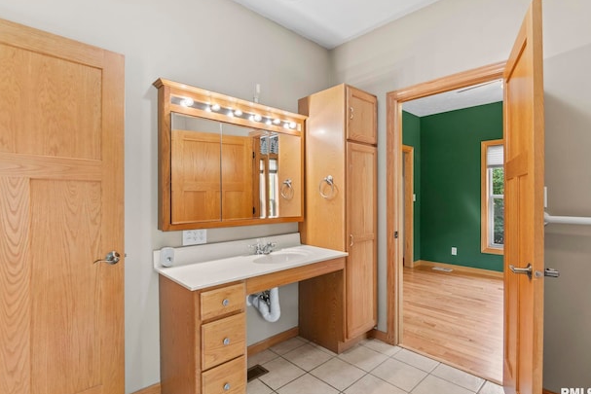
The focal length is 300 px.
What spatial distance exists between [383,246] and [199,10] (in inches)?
91.9

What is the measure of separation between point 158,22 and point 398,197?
7.26 feet

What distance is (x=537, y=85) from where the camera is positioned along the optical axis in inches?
47.7

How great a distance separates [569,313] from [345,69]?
251 cm

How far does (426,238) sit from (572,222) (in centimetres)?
384

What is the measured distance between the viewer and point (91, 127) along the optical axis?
1.62m

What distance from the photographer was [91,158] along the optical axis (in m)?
1.62

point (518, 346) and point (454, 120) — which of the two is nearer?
point (518, 346)

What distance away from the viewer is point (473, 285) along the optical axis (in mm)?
4160

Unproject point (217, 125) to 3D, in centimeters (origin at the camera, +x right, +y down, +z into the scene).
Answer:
(-56, -51, 217)

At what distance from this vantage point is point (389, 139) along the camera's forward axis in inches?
102

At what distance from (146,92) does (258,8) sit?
3.88ft

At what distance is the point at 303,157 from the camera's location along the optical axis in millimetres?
2688

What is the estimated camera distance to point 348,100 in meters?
2.39

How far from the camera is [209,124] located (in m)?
2.13

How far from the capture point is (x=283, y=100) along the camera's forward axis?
267cm

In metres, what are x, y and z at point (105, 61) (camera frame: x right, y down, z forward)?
(-1.04, -0.74, 1.65)

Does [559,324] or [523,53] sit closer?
[523,53]

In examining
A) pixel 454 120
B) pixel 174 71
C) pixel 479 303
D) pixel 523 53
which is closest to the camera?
pixel 523 53

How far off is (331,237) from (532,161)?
1.48m

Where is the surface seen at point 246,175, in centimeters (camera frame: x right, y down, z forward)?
(-38, -17, 235)

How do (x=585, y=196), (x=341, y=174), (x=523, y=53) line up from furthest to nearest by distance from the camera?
(x=341, y=174)
(x=585, y=196)
(x=523, y=53)
